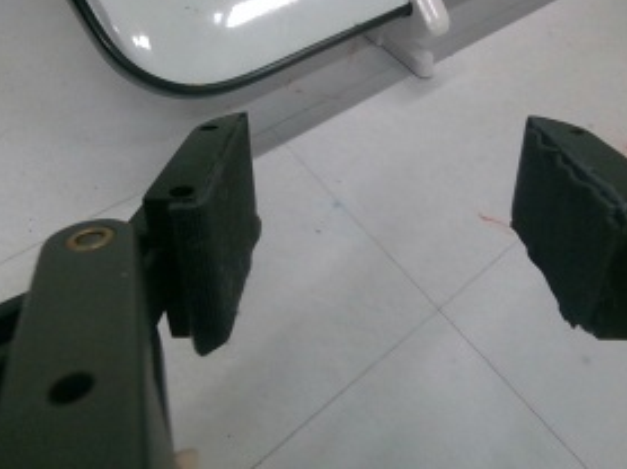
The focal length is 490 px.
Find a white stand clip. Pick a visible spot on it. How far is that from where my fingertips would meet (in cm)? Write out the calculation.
Where the fingertips would meet: at (378, 177), depth ≈ 10.8 cm
White stand clip: at (400, 37), depth ≈ 21.0 cm
Forward = object depth − fingertip depth = 21.0 − 10.8 = 10.2 cm
Right of the fingertips ≈ 1.4 cm
Down from the fingertips ≈ -6.5 cm
Distance = √(forward² + right² + down²) = √(10.2² + 1.4² + (-6.5)²) = 12.2 cm
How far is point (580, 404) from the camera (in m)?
0.145
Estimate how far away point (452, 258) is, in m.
0.168
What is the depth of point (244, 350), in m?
0.141
